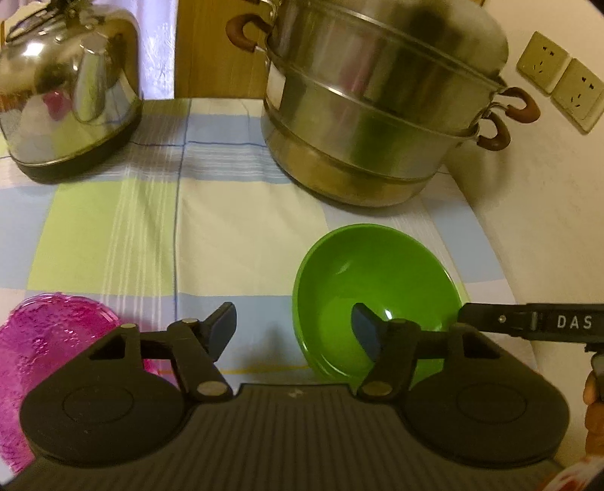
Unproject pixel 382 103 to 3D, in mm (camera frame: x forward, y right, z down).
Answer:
(223, 78, -122)

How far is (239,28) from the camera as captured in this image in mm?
264

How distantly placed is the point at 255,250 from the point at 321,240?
0.321ft

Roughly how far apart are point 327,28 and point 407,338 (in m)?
0.239

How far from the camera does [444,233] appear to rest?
14.86 inches

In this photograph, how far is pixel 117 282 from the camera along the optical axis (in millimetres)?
233

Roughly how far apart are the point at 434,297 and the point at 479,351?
0.171 metres

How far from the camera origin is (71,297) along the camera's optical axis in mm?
172

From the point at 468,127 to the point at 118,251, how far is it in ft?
1.314

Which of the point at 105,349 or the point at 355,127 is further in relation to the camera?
the point at 355,127

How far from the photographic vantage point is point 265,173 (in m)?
0.356

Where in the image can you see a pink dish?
(49, 340)

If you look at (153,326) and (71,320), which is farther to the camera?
(153,326)

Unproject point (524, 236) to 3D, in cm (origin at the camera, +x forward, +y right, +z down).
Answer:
(33.7, 36.3, -0.5)

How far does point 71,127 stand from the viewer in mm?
227

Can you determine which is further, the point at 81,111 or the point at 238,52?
the point at 238,52

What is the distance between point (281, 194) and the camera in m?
0.342

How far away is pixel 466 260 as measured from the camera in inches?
14.15
